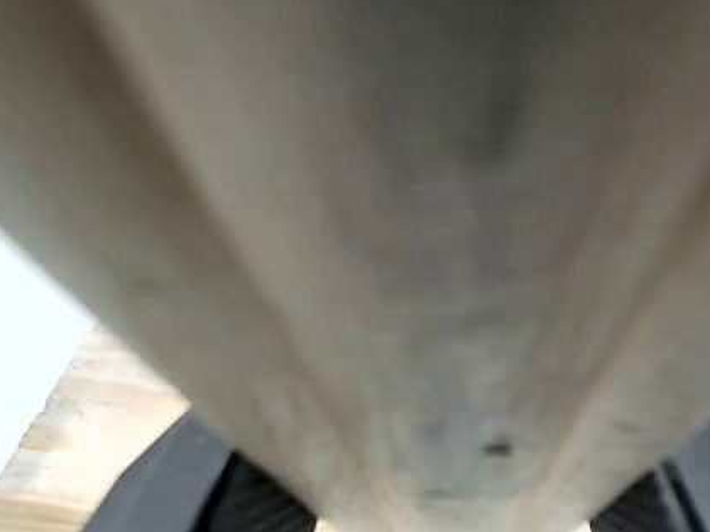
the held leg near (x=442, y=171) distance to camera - 43 millimetres
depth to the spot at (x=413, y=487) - 68 millimetres
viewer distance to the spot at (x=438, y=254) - 48 millimetres
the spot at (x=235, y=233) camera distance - 51 millimetres
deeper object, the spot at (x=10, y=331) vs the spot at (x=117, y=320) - the spot at (x=10, y=331)
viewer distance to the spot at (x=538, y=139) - 40 millimetres
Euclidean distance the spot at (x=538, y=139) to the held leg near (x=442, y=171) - 8 millimetres
